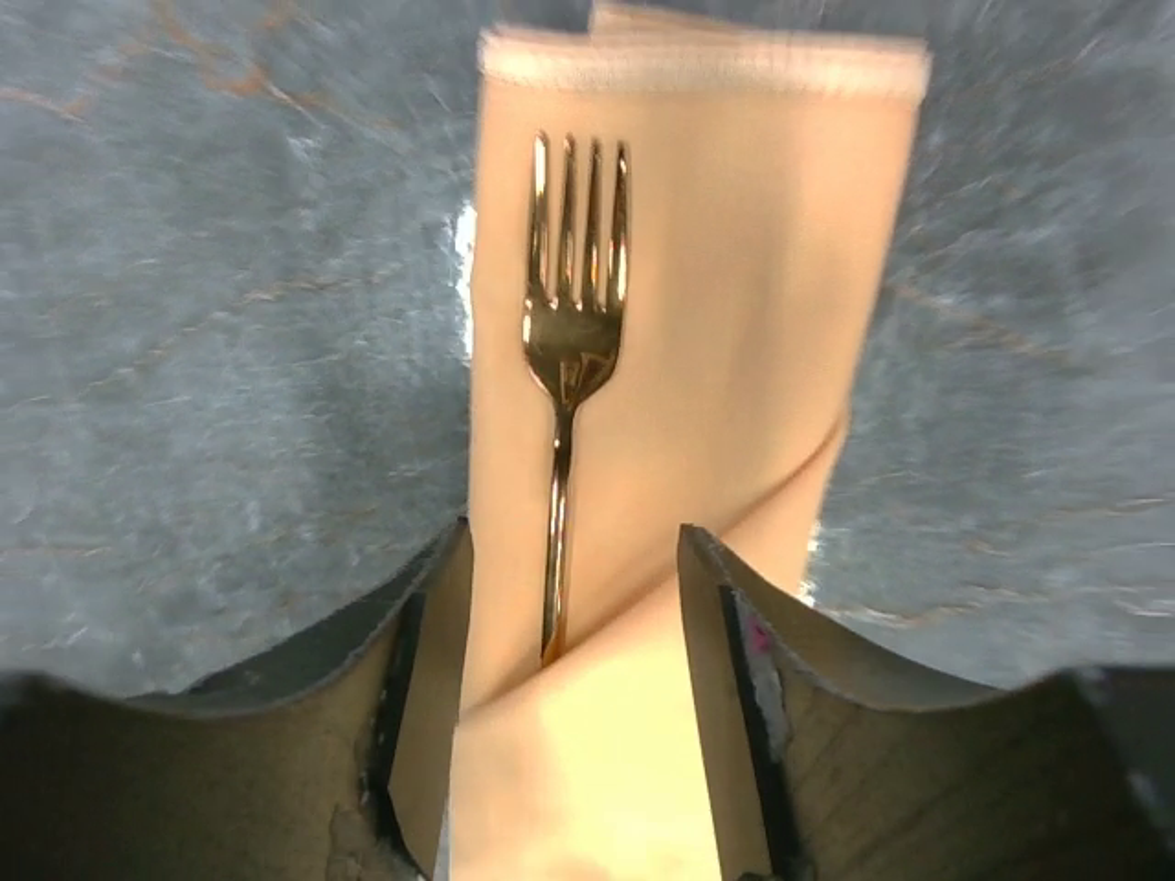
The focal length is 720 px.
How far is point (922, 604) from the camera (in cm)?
19.1
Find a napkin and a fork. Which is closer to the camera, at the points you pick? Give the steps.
Napkin: at (768, 138), depth: about 14.1 cm
Fork: at (573, 325), depth: about 16.8 cm
Depths: 14.1 < 16.8
Closer: napkin
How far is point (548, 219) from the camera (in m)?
0.156
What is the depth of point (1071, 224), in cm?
15.6
